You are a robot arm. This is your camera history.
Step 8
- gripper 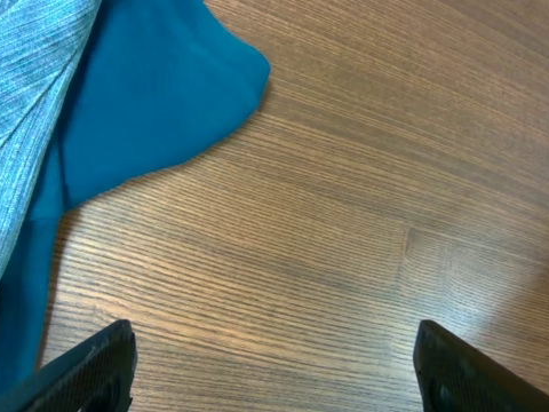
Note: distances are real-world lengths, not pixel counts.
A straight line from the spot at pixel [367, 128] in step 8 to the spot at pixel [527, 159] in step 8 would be 14.3 cm long.
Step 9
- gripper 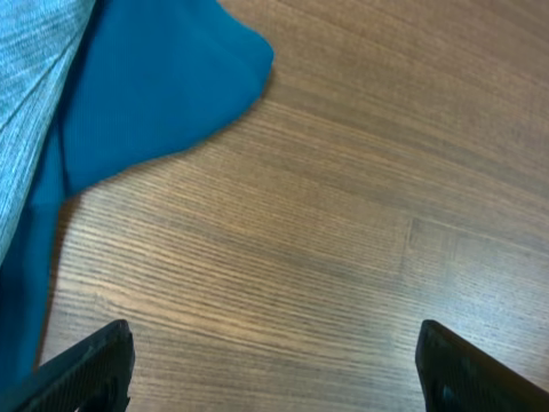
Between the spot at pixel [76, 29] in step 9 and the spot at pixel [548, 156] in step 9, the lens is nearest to the spot at pixel [76, 29] in step 9.
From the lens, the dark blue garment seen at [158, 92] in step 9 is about 19.0 cm away.
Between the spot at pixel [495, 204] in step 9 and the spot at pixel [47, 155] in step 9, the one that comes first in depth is the spot at pixel [47, 155] in step 9.
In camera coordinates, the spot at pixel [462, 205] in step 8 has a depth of 25.9 cm.
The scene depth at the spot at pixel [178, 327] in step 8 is 19.0 cm.
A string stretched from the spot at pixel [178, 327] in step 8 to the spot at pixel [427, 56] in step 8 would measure 25.2 cm.
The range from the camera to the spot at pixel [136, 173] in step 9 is 19.3 cm.
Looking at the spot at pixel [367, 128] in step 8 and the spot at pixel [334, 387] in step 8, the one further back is the spot at pixel [367, 128] in step 8.
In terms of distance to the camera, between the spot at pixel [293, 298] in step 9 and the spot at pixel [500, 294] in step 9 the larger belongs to the spot at pixel [500, 294] in step 9.
